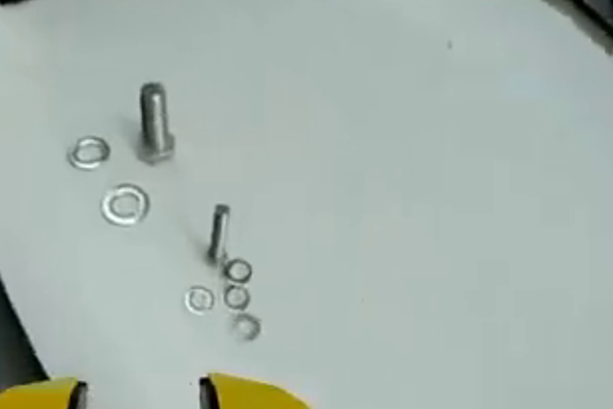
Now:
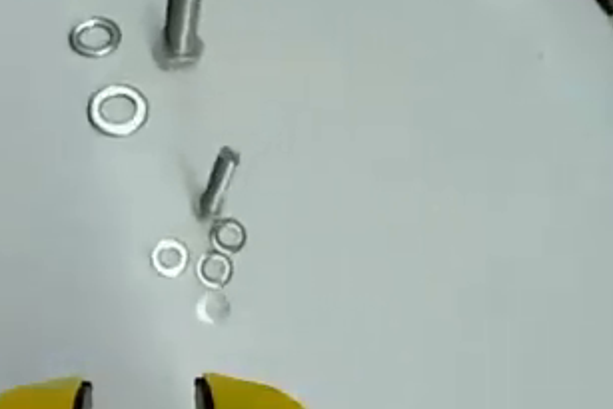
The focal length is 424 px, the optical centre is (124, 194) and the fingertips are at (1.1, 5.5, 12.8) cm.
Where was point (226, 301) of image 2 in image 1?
[250, 320]
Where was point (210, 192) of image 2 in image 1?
[215, 244]
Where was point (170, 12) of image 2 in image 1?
[145, 121]
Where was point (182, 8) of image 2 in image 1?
[154, 115]
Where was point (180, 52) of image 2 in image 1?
[160, 149]
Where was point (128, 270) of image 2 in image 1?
[169, 317]
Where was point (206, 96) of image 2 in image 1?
[190, 175]
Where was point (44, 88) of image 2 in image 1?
[61, 200]
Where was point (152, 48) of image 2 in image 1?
[136, 150]
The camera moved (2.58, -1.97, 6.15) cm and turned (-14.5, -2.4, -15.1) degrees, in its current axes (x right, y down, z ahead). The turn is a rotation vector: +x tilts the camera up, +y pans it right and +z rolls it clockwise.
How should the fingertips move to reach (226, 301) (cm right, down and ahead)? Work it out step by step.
In image 1: (250, 320)
Lens distortion: too large to triangulate
Depth by eye ≈ 20.8 cm
Right of the camera ≈ 5.2 cm
Down from the camera ≈ 5.5 cm
Offset = (right, down, depth) − fingertips = (5.2, 5.5, 20.8) − (1.1, 5.5, 12.8) = (4.1, 0.0, 8.0) cm
If I closed now, would that point be between the fingertips? no
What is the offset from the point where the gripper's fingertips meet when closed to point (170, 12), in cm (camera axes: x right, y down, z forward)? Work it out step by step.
In image 1: (145, 121)
Lens distortion: too large to triangulate
Depth by eye ≈ 22.8 cm
Right of the camera ≈ 2.7 cm
Down from the camera ≈ -10.5 cm
Offset = (right, down, depth) − fingertips = (2.7, -10.5, 22.8) − (1.1, 5.5, 12.8) = (1.6, -16.0, 10.0) cm
If I closed now, would that point be between the fingertips? no
